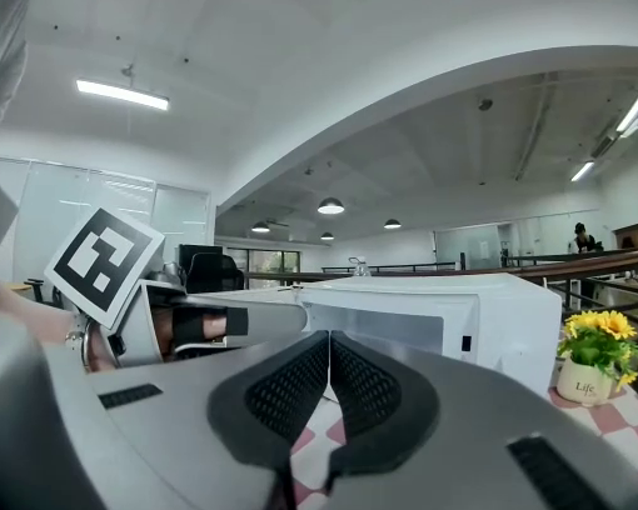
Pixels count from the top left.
Of the spot at pixel <180, 258> and the spot at pixel <292, 315>, the one nearer the lens is the spot at pixel <292, 315>.
distance from the spot at pixel <180, 258> to the spot at pixel <475, 125> is roughly 4.65 m
The spot at pixel <314, 415> has a depth from the camera of 0.32 m.
Between the spot at pixel <232, 149> and the spot at pixel <364, 334>, the object deeper in the scene is the spot at pixel <232, 149>.
The camera is separated from the spot at pixel <475, 125> by 2.29 m.
From the lens, the spot at pixel <228, 315> is about 0.12 m away.
Going straight from the spot at pixel <228, 315> to the spot at pixel <292, 315> covers 0.05 m.
